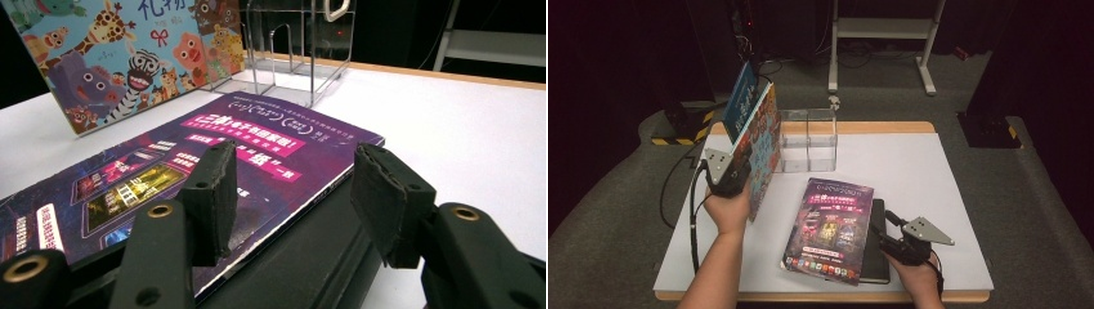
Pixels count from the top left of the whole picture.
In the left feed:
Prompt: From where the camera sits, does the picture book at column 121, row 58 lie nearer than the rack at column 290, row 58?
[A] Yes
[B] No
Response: A

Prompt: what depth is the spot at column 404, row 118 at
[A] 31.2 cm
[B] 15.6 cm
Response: A

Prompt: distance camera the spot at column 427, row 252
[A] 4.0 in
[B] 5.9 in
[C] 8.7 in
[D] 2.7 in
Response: D

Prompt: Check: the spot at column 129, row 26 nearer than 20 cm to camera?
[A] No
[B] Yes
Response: A

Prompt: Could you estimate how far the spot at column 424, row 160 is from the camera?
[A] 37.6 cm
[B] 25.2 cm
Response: B

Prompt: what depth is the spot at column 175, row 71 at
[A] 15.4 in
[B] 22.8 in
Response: A

